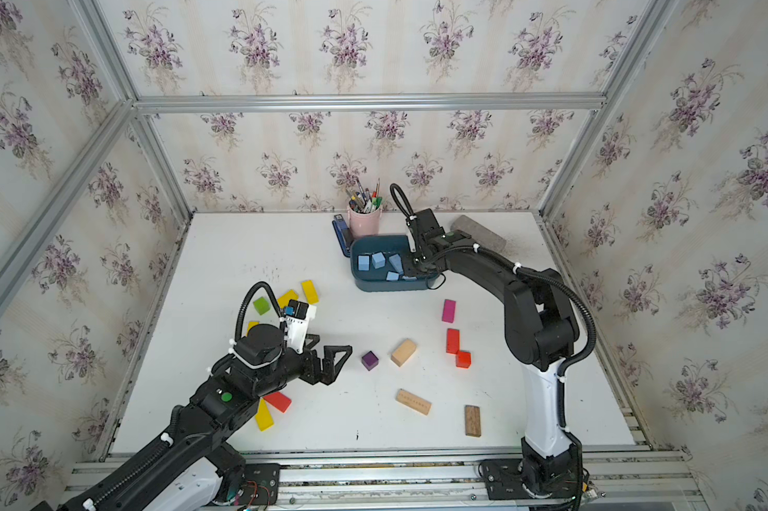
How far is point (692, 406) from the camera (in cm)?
76.4
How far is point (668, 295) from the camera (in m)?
0.828
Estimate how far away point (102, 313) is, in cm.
86.8
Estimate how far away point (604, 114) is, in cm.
98.0
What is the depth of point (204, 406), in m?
0.553
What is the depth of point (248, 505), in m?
0.699
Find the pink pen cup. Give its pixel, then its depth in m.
(360, 225), 1.132 m
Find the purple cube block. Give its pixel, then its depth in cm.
(369, 360), 89.0 cm
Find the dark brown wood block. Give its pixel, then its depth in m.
(472, 413), 0.826 m
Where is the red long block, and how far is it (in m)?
(452, 334), 0.953 m
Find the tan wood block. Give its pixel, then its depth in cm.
(408, 346), 91.9 cm
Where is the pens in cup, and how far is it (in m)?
(363, 202), 1.125 m
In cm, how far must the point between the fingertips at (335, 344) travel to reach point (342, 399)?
17.3
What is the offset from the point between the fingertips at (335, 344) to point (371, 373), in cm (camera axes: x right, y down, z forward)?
7.7, 9.8, 12.2
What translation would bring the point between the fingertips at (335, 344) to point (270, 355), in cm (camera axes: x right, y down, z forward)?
-9.0, -2.8, -18.2
